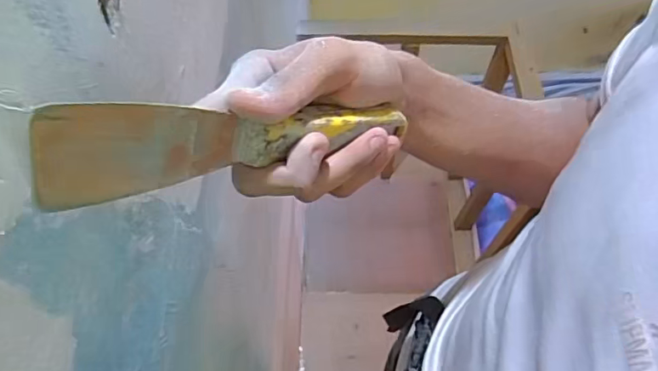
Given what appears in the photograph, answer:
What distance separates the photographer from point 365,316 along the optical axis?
2027mm

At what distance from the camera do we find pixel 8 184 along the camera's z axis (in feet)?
0.572

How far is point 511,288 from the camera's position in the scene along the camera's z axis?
31.2cm

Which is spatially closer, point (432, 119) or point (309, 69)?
point (309, 69)

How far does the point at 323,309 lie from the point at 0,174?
6.355 ft

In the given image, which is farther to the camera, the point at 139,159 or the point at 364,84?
the point at 364,84

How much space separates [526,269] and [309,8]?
1167 millimetres

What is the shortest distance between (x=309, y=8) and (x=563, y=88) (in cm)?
179.8

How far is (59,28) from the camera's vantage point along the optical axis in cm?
20.8

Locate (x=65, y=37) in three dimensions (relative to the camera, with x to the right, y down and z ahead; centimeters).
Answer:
(-11.2, -6.3, 21.2)

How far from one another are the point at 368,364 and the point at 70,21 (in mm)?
1915

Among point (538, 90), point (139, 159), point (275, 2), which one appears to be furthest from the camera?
point (538, 90)

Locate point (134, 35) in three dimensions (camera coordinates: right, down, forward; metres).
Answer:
(-0.111, -0.086, 0.286)

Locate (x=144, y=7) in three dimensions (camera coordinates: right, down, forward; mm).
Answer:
(-112, -108, 302)

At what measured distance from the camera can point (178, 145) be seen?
0.215 m

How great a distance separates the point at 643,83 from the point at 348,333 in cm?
187.6

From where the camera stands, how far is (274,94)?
224 mm

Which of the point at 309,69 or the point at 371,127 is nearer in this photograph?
the point at 309,69

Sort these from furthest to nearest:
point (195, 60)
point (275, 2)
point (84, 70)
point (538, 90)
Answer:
point (538, 90)
point (275, 2)
point (195, 60)
point (84, 70)

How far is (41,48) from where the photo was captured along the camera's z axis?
0.639 ft

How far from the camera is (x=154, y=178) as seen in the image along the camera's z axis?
0.713 ft

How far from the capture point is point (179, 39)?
0.372 meters

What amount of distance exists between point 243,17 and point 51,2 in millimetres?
1113
